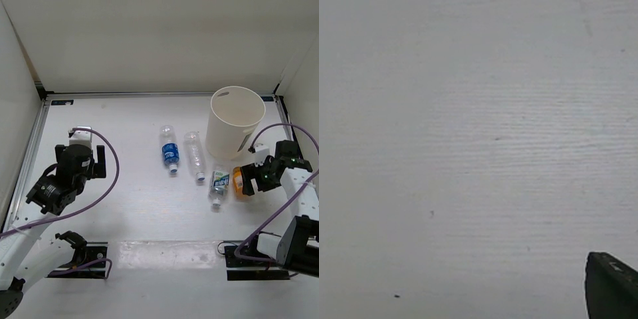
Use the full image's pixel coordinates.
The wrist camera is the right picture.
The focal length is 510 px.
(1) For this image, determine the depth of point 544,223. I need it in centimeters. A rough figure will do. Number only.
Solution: 37
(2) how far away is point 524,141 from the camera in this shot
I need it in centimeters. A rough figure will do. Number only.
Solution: 39
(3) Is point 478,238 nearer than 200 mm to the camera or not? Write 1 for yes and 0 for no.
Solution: 0
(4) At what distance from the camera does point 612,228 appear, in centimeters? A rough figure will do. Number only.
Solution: 37
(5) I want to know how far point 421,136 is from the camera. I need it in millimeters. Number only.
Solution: 392
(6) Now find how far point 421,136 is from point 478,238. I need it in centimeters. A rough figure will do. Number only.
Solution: 9
